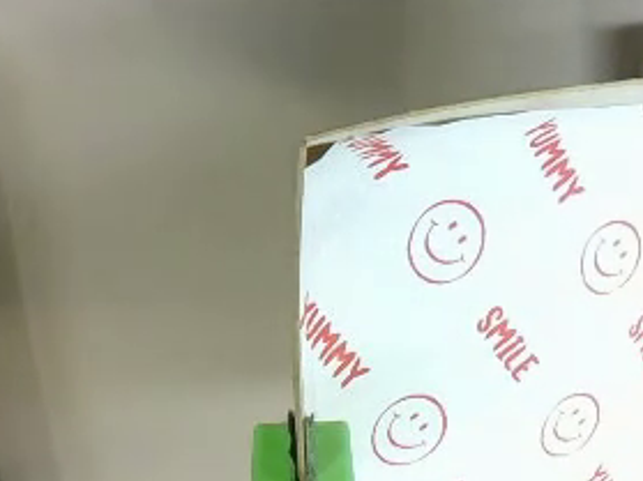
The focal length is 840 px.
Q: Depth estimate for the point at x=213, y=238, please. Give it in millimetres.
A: 319 millimetres
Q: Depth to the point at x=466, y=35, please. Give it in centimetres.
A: 30.7 centimetres
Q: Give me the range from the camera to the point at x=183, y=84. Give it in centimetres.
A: 30.3 centimetres
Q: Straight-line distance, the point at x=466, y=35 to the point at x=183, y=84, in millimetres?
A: 108 millimetres
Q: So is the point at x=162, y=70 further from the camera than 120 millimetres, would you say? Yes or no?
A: yes
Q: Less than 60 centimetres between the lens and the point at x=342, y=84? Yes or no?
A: yes
